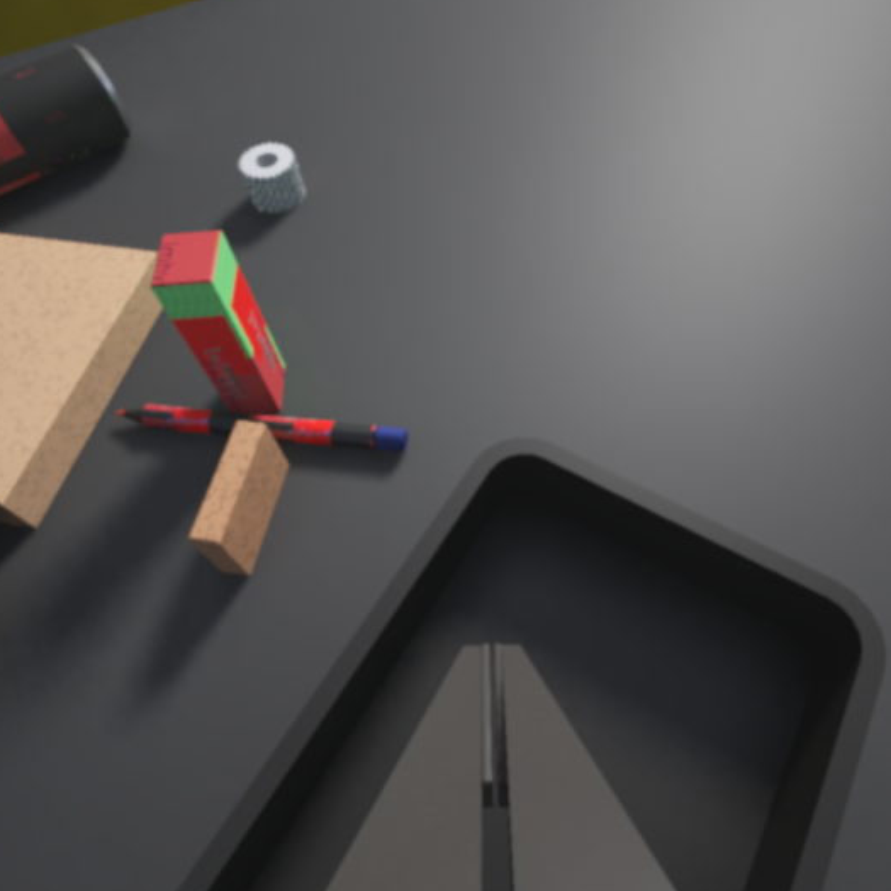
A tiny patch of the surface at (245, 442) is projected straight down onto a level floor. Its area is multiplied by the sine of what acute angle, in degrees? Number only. 89
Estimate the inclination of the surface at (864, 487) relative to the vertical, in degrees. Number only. 90
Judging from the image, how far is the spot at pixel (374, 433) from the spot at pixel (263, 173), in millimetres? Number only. 176
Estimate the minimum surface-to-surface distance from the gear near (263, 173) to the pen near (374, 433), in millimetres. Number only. 140
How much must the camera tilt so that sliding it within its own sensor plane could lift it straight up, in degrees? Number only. 59
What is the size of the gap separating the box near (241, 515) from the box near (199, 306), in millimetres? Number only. 27
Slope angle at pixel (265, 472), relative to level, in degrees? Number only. 90
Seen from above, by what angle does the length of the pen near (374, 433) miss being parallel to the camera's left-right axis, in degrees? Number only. 9
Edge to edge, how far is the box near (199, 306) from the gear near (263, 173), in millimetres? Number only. 112
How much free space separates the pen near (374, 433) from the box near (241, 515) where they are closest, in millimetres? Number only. 10
